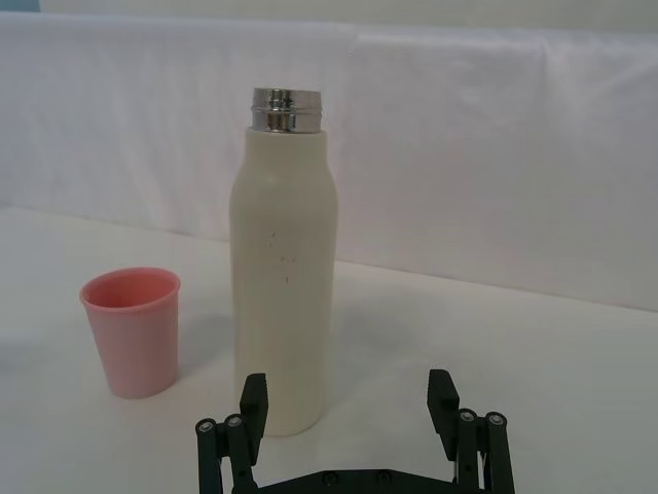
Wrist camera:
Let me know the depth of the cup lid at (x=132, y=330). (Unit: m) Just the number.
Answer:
0.277
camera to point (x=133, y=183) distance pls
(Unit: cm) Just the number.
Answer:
61.3
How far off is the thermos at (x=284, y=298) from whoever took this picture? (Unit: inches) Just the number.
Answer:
9.5
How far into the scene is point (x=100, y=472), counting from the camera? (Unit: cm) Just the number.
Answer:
24.7
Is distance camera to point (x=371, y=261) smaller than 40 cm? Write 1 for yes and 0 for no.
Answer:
0
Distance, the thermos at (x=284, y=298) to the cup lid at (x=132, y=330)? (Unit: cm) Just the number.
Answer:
11.8
